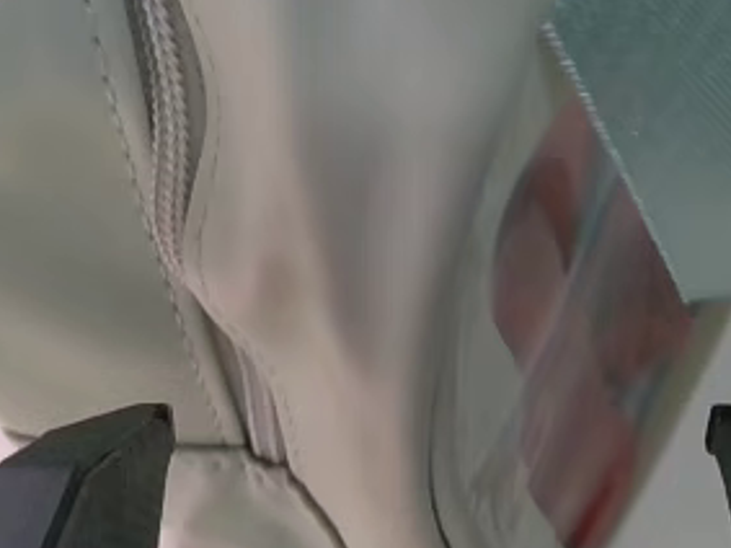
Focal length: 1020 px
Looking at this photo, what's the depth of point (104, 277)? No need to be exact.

About 12 cm.

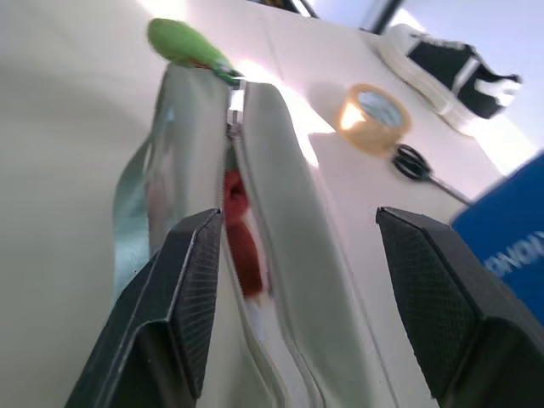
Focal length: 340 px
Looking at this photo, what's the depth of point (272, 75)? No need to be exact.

About 45 cm.

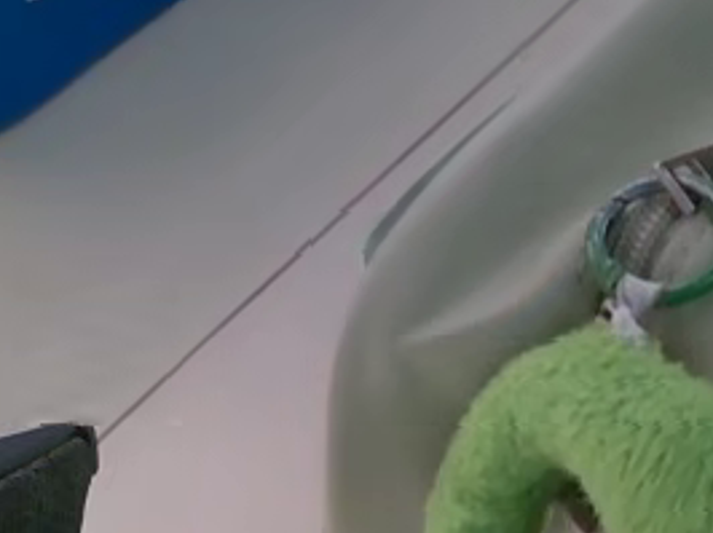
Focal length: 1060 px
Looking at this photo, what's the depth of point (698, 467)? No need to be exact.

About 11 cm.

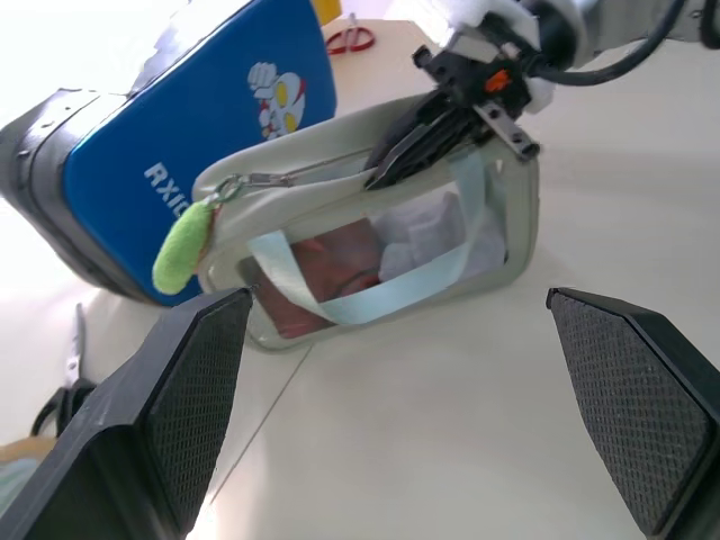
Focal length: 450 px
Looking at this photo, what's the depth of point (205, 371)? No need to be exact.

About 7 cm.

